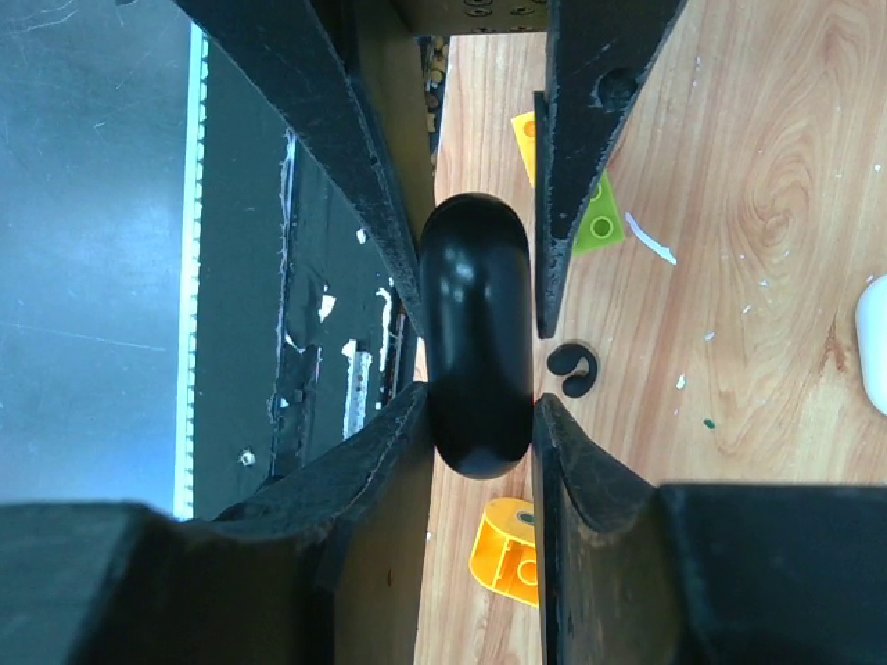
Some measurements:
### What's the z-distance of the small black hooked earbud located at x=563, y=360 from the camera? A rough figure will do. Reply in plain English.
Its depth is about 29 centimetres.

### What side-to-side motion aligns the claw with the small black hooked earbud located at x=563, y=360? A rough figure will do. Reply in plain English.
3 centimetres to the right to line up with the small black hooked earbud located at x=563, y=360.

